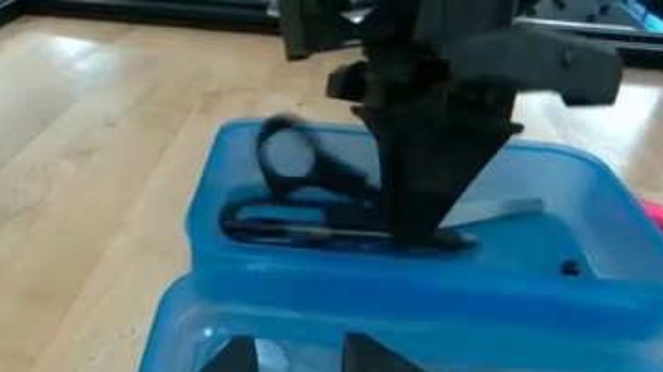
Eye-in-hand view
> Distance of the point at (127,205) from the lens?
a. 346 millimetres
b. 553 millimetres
a
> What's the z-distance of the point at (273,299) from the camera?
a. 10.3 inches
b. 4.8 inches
a
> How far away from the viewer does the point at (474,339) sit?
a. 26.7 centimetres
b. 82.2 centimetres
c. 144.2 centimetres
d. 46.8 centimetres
a
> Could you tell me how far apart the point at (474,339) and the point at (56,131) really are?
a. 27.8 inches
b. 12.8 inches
b
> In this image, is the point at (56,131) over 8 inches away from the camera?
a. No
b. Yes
b
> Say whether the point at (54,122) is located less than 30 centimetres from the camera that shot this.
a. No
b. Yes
a
